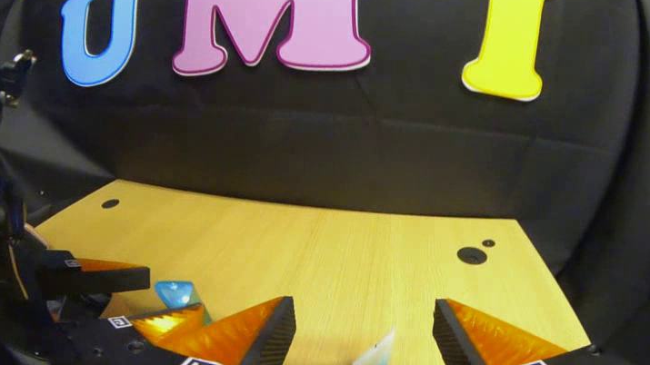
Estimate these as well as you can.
**Question:** Between the point at [562, 167] and the point at [594, 220], how far is it, in cm?
**Answer:** About 24.4 cm apart.

**Question:** depth of the point at [400, 197]
(Unit: cm)
**Answer:** I'd say 55.2 cm.

**Question:** Give me the depth of the point at [342, 262]. (Unit: cm)
**Answer:** 44.8 cm.

